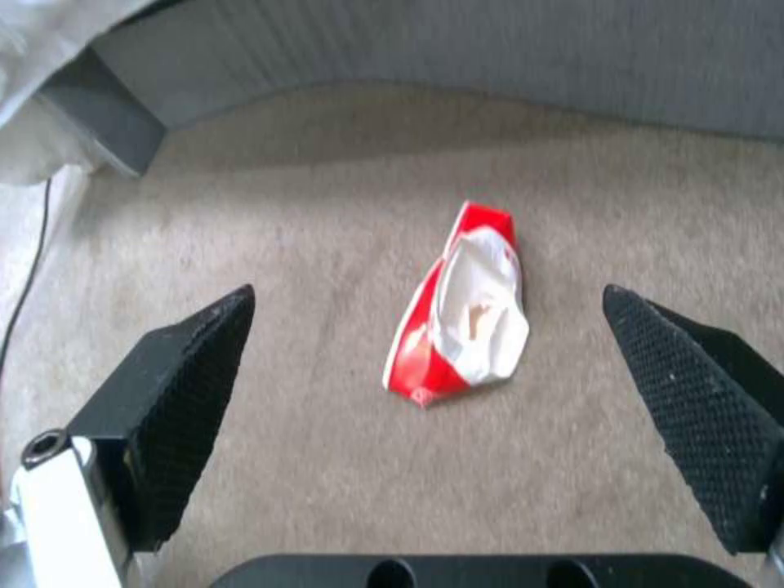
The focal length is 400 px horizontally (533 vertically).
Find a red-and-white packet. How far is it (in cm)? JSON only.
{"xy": [461, 336], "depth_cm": 35.3}
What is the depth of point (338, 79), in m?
0.598
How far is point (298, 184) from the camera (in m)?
0.567
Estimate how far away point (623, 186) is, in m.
0.381
